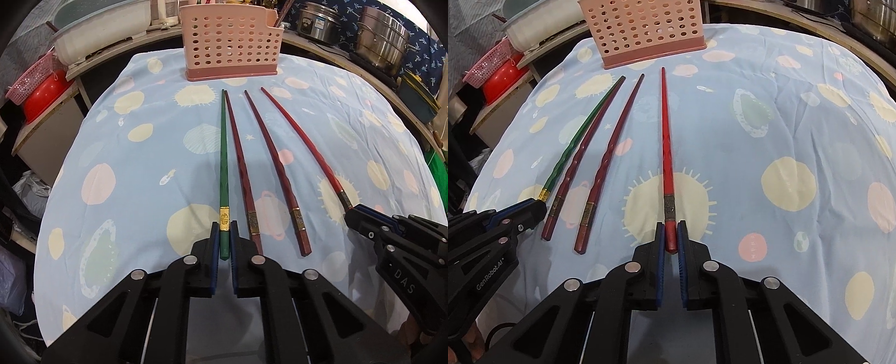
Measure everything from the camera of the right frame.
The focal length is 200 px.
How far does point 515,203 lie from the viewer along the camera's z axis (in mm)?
164

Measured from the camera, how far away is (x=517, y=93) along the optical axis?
49.7 cm

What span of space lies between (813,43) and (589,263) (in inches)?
19.36

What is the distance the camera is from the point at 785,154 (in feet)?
0.47

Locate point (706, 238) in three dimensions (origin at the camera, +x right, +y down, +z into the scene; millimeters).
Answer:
(22, 36, 121)

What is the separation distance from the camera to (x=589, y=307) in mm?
63

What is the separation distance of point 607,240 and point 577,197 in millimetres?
52

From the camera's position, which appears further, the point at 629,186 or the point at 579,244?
the point at 629,186

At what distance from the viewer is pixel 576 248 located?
4.90 inches

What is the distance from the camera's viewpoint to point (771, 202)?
0.12 meters

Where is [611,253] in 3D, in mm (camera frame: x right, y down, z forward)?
(-41, 49, 124)

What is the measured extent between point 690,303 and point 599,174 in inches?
5.04

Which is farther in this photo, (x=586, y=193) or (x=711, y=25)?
(x=711, y=25)

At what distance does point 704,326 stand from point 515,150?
301mm

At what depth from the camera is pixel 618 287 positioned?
65 mm

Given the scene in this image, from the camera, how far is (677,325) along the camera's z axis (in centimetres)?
9.4

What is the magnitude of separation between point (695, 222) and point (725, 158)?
0.186 ft

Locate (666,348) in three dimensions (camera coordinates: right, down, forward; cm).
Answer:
(-0.3, 9.9, 8.5)

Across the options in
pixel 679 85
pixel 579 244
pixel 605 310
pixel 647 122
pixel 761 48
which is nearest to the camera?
pixel 605 310

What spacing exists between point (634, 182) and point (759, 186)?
9.4 cm

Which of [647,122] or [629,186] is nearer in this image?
[629,186]

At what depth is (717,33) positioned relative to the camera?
0.967ft

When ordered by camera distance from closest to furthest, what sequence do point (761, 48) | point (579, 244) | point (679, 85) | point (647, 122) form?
point (579, 244) → point (647, 122) → point (679, 85) → point (761, 48)
